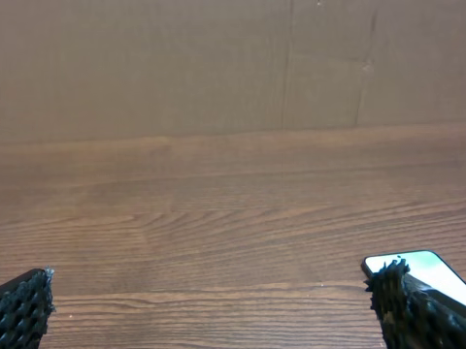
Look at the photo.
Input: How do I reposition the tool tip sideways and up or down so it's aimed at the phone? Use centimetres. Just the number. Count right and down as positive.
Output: [22.4, 13.8]
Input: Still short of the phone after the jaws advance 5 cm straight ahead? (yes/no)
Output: yes
